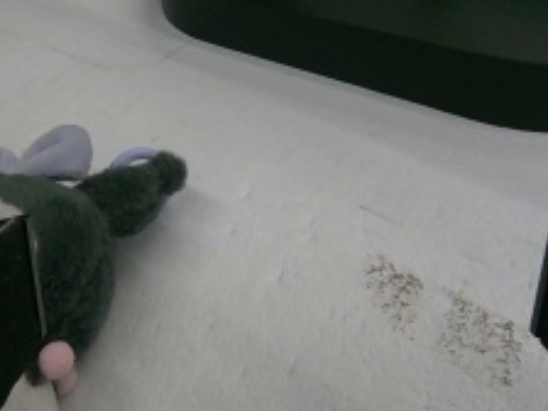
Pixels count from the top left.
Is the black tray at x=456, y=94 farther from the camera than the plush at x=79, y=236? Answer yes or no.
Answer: Yes
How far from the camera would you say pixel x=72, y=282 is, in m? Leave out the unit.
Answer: 0.133
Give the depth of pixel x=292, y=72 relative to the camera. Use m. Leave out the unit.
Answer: 0.265
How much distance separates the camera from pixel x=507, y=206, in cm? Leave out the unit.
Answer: 19.5
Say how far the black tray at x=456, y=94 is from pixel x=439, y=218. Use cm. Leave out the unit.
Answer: 6.3
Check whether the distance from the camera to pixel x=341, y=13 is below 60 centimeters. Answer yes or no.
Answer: Yes
